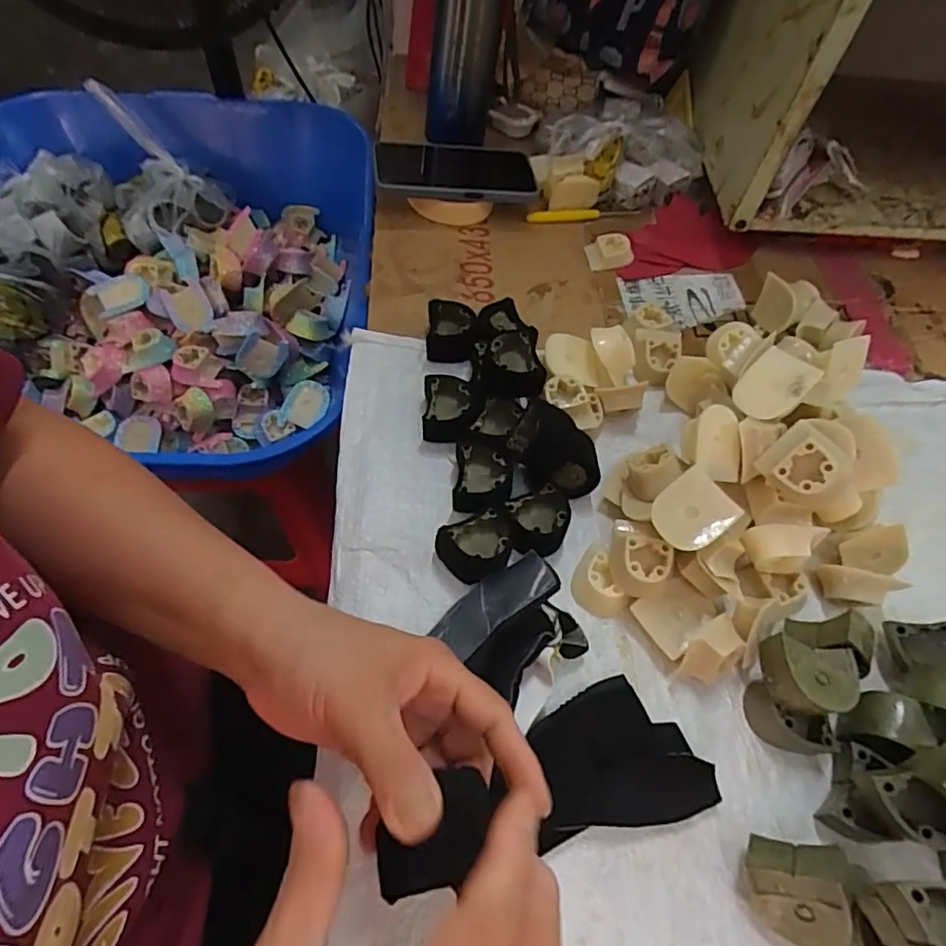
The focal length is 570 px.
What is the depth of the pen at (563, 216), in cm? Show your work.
Edges: (526, 217), (600, 215)
Actual span parallel to the image plane ≈ 7.9 cm
Apparent span = √((600 − 526)² + (217 − 215)²) = 74 px
Depth = focal length × actual span / apparent span = 570 × 7.9 / 74 = 60.9 cm
